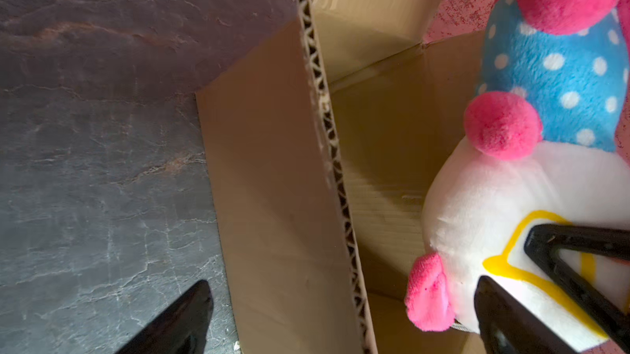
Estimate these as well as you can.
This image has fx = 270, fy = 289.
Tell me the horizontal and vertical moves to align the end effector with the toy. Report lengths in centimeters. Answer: 10.6 right / 7.7 up
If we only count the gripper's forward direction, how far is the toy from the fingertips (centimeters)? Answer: 6.4
